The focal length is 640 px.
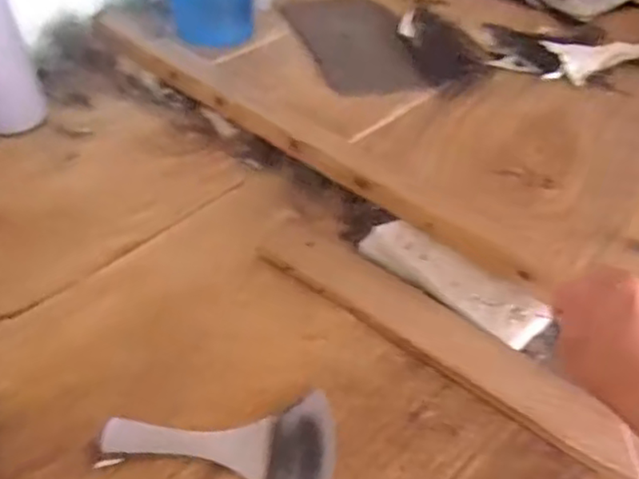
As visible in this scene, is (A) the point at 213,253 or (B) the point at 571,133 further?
(B) the point at 571,133

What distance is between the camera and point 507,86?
0.65m

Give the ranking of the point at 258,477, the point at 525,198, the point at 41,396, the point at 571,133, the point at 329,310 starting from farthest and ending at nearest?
1. the point at 571,133
2. the point at 525,198
3. the point at 329,310
4. the point at 41,396
5. the point at 258,477

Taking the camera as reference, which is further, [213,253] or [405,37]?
[405,37]

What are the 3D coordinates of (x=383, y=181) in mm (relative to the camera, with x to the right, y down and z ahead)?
(56, -50, 555)

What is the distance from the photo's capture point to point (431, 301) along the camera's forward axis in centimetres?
47.8

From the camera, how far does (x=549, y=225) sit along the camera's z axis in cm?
50.1

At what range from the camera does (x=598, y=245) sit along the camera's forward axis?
18.89 inches

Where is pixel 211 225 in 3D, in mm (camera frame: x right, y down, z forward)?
(-92, -11, 560)

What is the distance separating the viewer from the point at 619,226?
495mm

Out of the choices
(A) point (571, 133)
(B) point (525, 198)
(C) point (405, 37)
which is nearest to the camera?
(B) point (525, 198)

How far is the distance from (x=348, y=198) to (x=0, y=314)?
11.15 inches

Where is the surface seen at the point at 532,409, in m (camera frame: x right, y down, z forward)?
(0.143, 0.113, 0.413)

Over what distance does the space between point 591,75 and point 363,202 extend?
316mm

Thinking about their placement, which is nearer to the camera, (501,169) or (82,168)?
(501,169)

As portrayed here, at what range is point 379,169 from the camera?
1.851ft

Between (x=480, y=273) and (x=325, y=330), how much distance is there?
0.13 metres

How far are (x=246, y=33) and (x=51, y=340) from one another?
15.61 inches

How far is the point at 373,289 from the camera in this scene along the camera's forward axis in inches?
19.21

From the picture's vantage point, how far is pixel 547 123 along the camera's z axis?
61.0cm

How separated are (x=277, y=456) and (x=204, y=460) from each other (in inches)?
1.77

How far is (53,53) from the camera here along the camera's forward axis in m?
0.70

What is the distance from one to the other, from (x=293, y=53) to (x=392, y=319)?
0.34m
